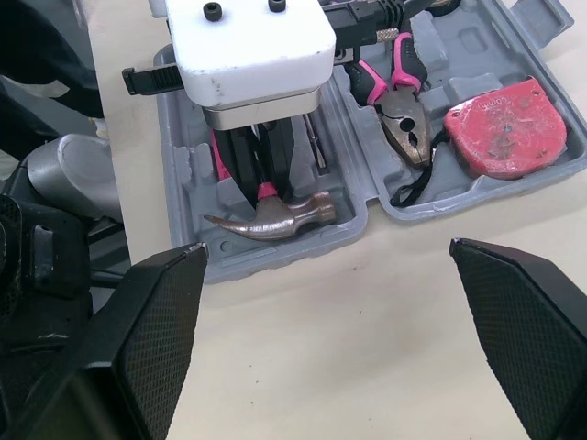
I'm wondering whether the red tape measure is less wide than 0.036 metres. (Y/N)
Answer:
N
